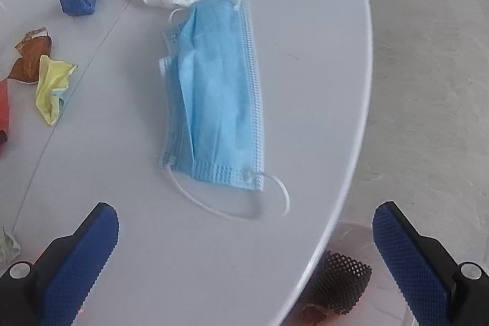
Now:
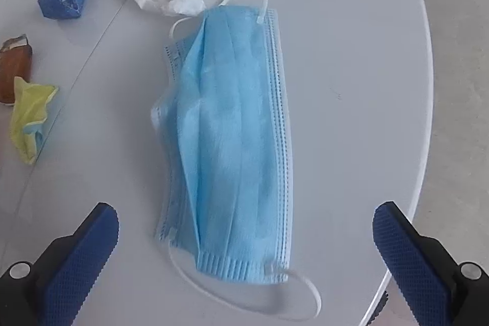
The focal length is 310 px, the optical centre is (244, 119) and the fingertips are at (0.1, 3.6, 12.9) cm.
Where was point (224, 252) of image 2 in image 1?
[211, 160]
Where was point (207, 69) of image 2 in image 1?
[197, 35]
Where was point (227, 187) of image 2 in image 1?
[213, 110]
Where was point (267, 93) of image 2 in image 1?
[242, 56]
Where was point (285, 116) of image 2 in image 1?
[256, 72]
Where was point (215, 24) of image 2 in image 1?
[202, 9]
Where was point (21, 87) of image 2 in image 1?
[47, 62]
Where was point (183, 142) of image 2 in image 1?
[183, 81]
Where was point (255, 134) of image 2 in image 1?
[233, 78]
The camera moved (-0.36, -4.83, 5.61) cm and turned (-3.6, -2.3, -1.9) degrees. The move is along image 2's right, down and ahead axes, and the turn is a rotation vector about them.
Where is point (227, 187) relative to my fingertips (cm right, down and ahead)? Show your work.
Match in image 1: (213, 110)
Lens distortion: small
With the camera's turn undone = (213, 110) rotated by (3.6, 2.3, 1.9) degrees = (226, 90)
Shift in y = 90 - 187 = -97 px
Pixels from centre = 90 - 119 = -29 px
Depth = (focal length * move down - pixels from centre * move ahead) / shift = (310 * (-4.83) - (-29) * 5.61) / (-97) = (-1497.3 - (-162.69)) / (-97) = -1334.61 / (-97) = 13.8 cm
Right of the camera = (x - centre x) * depth / focal length = (227 - 244) * 13.8 / 310 = -0.8 cm
Down from the camera = (y - centre y) * depth / focal length = (187 - 119) * 13.8 / 310 = 3.0 cm
Offset = (right, down, depth) - fingertips = (-0.8, 3.0, 13.8) - (0.1, 3.6, 12.9) = (-0.9, -0.6, 0.9) cm
Would closing now pinch that exact spot? maybe
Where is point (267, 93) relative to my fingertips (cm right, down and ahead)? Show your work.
Match in image 1: (242, 56)
Lens distortion: small
With the camera's turn undone = (242, 56) rotated by (3.6, 2.3, 1.9) degrees = (257, 36)
Shift in y = 36 - 93 = -57 px
Pixels from centre = 36 - 119 = -83 px
Depth = (focal length * move down - pixels from centre * move ahead) / shift = (310 * (-4.83) - (-83) * 5.61) / (-57) = (-1497.3 - (-465.63)) / (-57) = -1031.67 / (-57) = 18.1 cm
Right of the camera = (x - centre x) * depth / focal length = (267 - 244) * 18.1 / 310 = 1.3 cm
Down from the camera = (y - centre y) * depth / focal length = (93 - 119) * 18.1 / 310 = -1.5 cm
Offset = (right, down, depth) - fingertips = (1.3, -1.5, 18.1) - (0.1, 3.6, 12.9) = (1.2, -5.1, 5.2) cm
Would closing now pinch that exact spot? no
